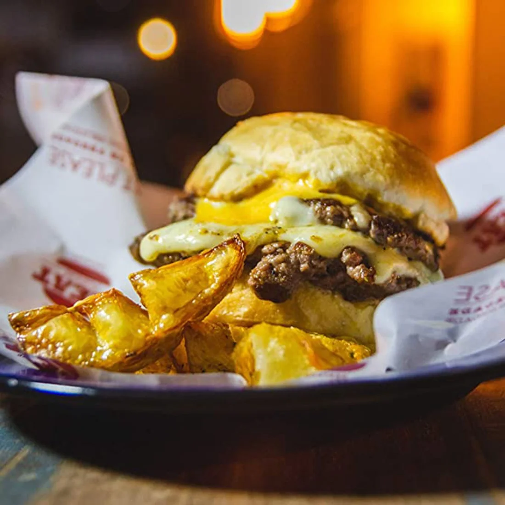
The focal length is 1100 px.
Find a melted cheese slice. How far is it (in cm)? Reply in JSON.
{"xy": [269, 232], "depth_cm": 39.6}
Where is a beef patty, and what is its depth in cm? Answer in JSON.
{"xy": [317, 267], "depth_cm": 39.1}
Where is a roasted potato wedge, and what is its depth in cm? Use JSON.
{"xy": [91, 333], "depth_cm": 34.0}
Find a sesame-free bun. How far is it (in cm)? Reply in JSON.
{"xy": [327, 166], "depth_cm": 41.2}
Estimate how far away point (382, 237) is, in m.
0.400
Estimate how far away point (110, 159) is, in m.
0.521
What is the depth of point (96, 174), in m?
0.520
